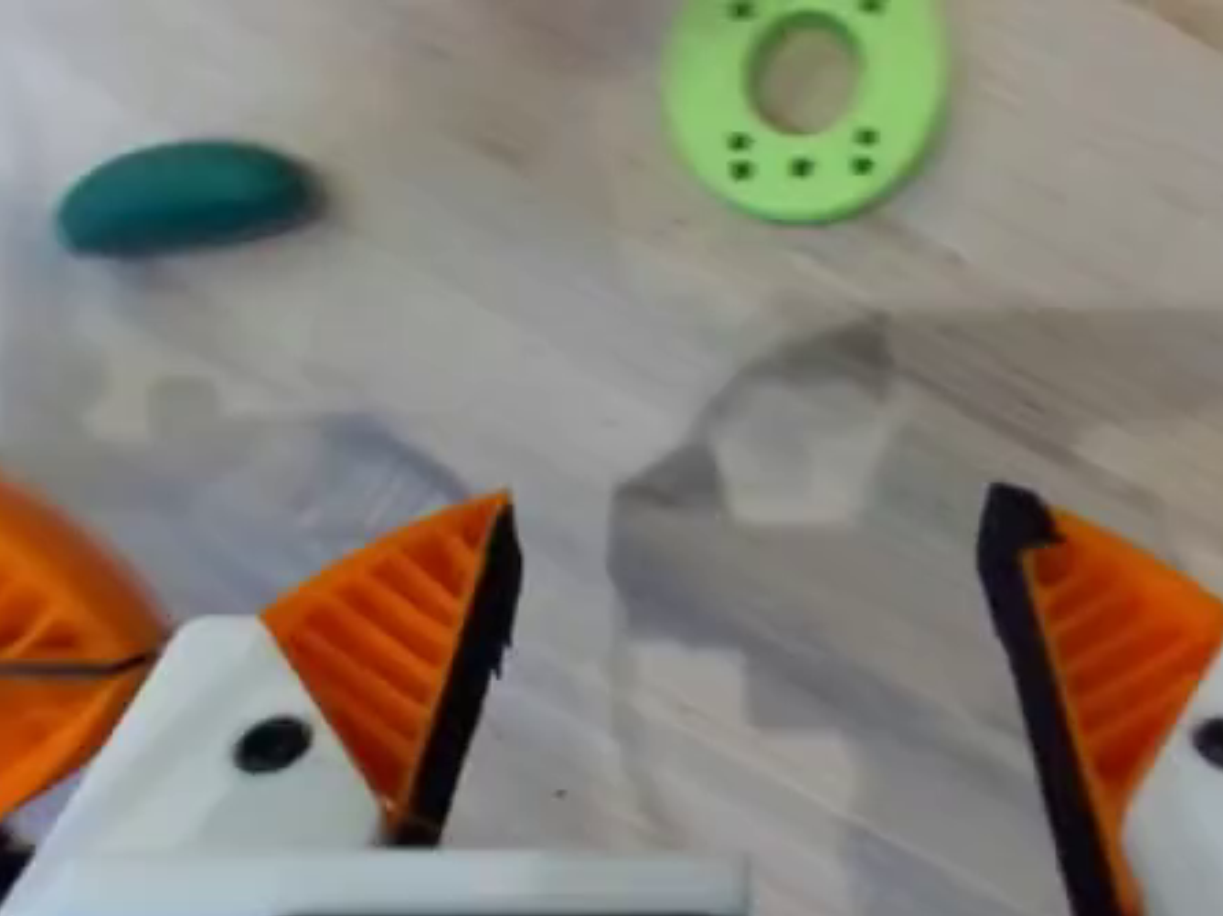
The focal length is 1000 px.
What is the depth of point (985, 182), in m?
0.327
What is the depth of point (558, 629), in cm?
36.1
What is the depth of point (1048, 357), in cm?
33.2
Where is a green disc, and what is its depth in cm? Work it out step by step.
Pixel: (799, 176)
Opposite edges: (667, 111), (941, 111)
Apparent size = 941 - 667 = 274 px
Real size ≈ 8.5 cm
Depth = focal length · real size / apparent size = 1000 · 8.5 / 274 = 31.0 cm
